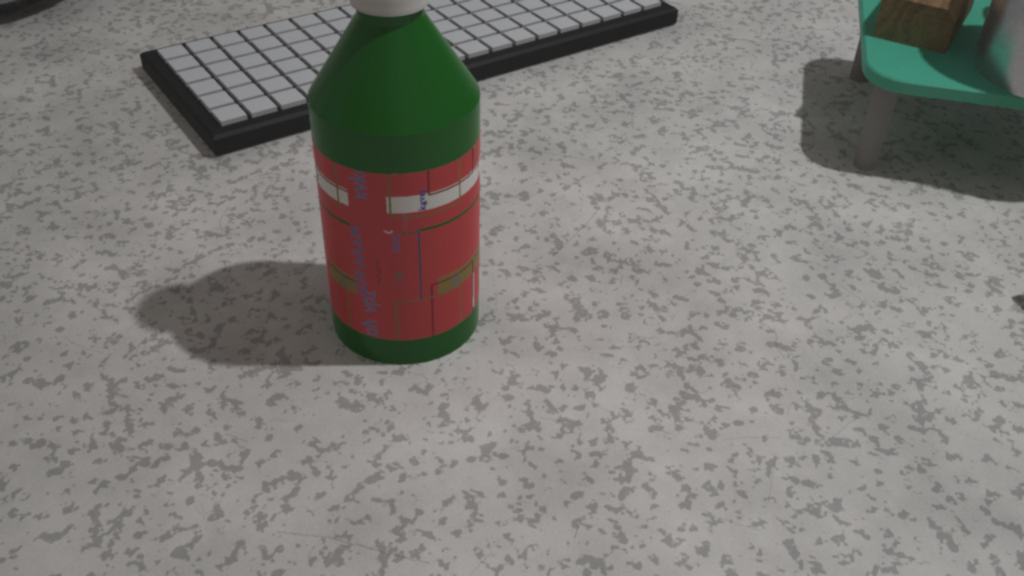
<question>What's the spatial distance between the keyboard at 286,56 and point 318,265, in cm?</question>
<answer>20.6</answer>
<question>Find the real distance, not the image one, between point 329,14 and point 485,223. Measure in cm.</question>
<answer>25.4</answer>
<question>Okay, the keyboard at 286,56 versus point 881,471: which one's closer to the camera?</question>
<answer>point 881,471</answer>
<question>the camera and point 210,125 more than 40 cm apart? Reply YES or NO.</question>
<answer>YES</answer>
<question>Along the viewing direction, how far away is point 318,265, in cm?</question>
<answer>50.3</answer>
<question>If you measured straight from point 1018,87 to point 120,185 with a ruler, what would you get, in cm?</question>
<answer>49.3</answer>
<question>Verify: point 120,185 has smaller depth from the camera than point 329,14. Reply YES or NO.</question>
<answer>YES</answer>
<question>Estimate the camera's range to point 485,223. Measure in cm.</question>
<answer>53.5</answer>
